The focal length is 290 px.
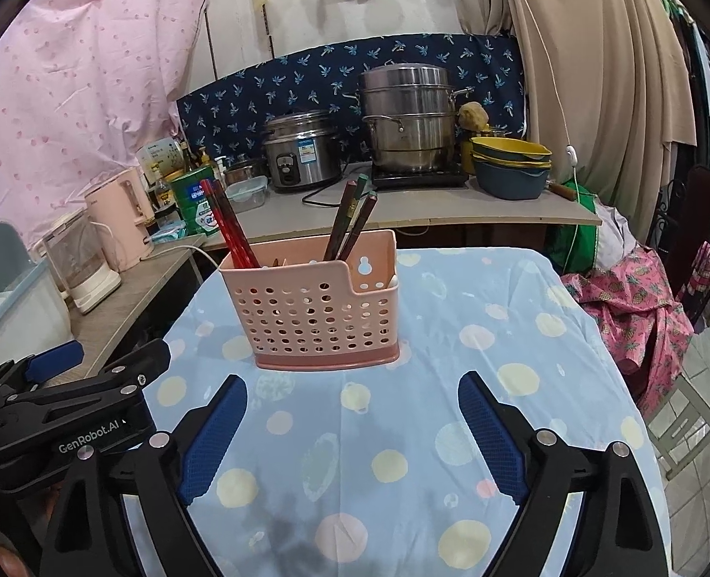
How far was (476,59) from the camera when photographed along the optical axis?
0.79m

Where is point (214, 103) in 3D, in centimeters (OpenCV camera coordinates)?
(-59.1, -79.1, 96.9)

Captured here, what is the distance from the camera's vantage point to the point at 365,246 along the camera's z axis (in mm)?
331

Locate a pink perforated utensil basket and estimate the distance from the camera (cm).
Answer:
(315, 301), 29.6 cm

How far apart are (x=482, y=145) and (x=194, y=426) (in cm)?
80.5

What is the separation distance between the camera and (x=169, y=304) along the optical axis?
2.379ft

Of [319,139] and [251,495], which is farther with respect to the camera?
[319,139]

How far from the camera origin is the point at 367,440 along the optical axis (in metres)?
0.27

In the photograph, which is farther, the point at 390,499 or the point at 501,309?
the point at 501,309

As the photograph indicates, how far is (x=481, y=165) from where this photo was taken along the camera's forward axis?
68.8cm

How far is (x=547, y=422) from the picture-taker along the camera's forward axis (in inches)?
9.51

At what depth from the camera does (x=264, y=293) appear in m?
0.29

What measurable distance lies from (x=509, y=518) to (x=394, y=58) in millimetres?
1251

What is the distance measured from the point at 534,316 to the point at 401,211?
0.40 metres

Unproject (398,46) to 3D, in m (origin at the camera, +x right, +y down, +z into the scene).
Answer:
(0.162, -0.898, 0.816)

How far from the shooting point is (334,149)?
906 mm

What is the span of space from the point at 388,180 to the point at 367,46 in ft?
1.96

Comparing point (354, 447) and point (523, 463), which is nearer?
point (523, 463)
